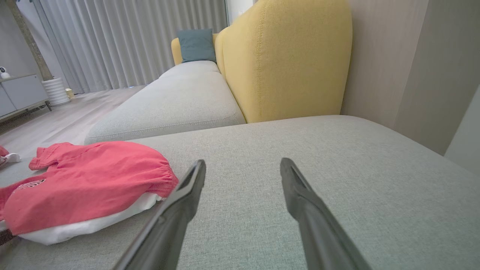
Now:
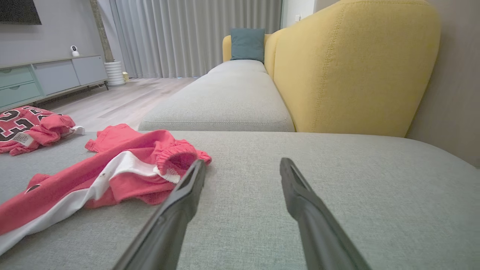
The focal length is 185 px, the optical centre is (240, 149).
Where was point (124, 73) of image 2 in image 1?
[68, 90]
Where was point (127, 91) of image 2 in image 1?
[73, 109]
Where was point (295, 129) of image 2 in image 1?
[246, 122]
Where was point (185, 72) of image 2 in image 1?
[136, 80]
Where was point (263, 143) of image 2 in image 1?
[206, 138]
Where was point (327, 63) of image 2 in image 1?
[259, 57]
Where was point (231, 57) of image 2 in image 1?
[182, 60]
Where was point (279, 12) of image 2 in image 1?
[224, 11]
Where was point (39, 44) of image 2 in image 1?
out of view
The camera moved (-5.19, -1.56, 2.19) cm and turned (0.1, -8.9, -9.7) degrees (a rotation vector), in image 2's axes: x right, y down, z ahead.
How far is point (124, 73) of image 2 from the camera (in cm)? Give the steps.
In image 1: (68, 90)
Lens distortion: too large to triangulate
Depth ≈ 324.4 cm
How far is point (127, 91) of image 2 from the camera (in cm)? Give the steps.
In image 1: (73, 109)
Lens distortion: too large to triangulate
Depth ≈ 268.9 cm
